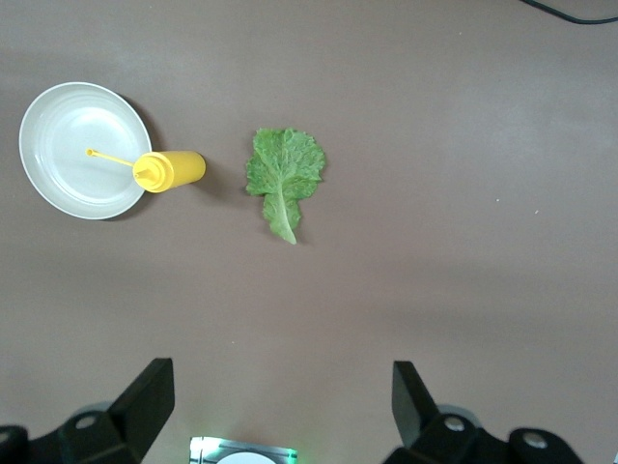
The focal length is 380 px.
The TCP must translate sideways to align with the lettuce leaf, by 0.02 metres left.
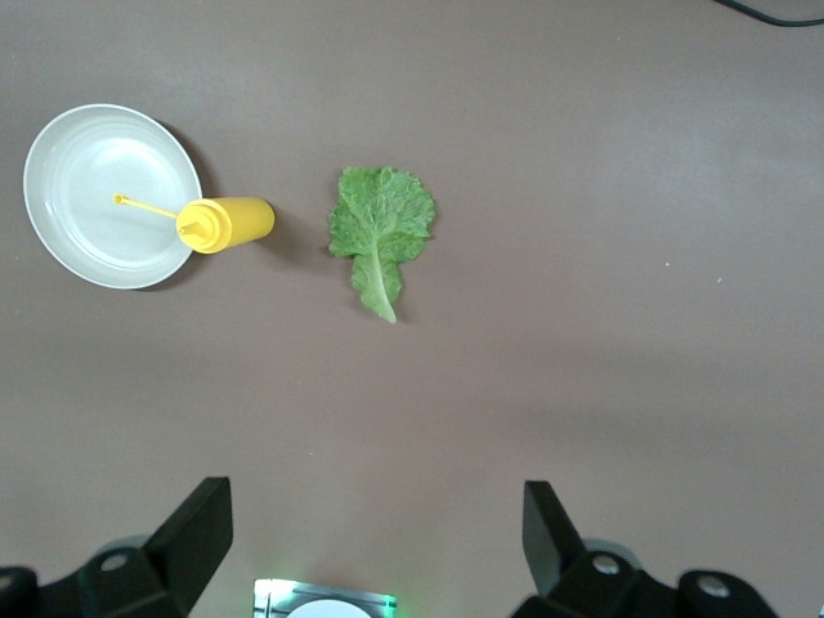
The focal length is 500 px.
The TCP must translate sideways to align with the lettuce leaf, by 0.02 metres left.
